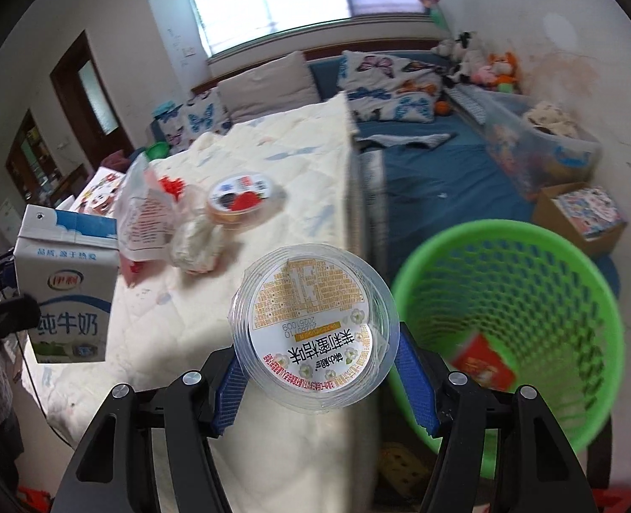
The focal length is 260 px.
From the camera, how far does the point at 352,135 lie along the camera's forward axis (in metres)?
0.390

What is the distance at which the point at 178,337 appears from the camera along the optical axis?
20.5 centimetres

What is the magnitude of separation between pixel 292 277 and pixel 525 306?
356 millimetres

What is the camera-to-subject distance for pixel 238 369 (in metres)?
0.088

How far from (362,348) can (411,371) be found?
22 millimetres

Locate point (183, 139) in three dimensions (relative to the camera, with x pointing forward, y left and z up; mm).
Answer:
(1482, 907, 799)

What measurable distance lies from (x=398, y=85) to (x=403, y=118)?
233 mm

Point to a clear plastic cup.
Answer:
[314, 326]

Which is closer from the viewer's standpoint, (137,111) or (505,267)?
(505,267)

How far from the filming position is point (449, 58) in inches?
40.74

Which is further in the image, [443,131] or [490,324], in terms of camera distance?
[443,131]

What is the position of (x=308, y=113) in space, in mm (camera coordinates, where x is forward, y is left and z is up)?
(491, 16, 300)

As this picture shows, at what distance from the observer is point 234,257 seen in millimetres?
257

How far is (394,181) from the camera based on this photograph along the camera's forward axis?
2.595 feet

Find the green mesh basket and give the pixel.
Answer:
(546, 283)

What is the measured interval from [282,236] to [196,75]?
2.311 metres

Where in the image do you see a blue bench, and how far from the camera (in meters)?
[441,169], 0.781 meters

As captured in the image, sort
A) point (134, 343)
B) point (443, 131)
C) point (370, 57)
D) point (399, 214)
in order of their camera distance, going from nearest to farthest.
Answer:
point (134, 343), point (399, 214), point (443, 131), point (370, 57)

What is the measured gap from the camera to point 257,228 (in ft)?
0.910

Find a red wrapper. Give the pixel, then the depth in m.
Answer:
[485, 361], 0.295 m

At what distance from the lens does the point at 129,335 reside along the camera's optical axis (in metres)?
0.219
